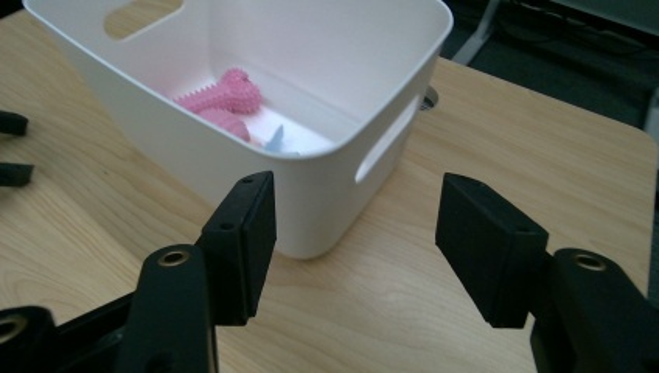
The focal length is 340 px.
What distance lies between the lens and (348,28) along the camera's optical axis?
293 millimetres

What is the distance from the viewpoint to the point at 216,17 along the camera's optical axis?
1.174 ft

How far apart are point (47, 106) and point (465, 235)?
459mm

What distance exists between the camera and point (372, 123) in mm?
171

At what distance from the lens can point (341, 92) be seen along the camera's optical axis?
0.34 metres

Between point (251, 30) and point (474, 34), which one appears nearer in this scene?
point (251, 30)

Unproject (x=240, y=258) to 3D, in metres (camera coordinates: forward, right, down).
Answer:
(0.071, -0.019, 0.015)

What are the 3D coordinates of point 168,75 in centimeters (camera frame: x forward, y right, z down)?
(34.8, -16.6, -11.5)

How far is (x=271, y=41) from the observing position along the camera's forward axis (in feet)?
1.17

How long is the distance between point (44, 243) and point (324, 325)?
0.25 metres

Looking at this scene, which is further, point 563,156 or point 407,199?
point 563,156

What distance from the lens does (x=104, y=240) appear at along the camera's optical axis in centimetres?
28.7

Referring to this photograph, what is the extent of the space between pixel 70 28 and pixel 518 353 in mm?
415

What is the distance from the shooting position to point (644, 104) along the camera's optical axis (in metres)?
1.35

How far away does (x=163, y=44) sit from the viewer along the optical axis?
329mm

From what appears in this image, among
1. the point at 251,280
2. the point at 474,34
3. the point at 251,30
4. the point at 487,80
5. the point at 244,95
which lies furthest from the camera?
the point at 474,34

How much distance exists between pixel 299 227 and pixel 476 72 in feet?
1.10
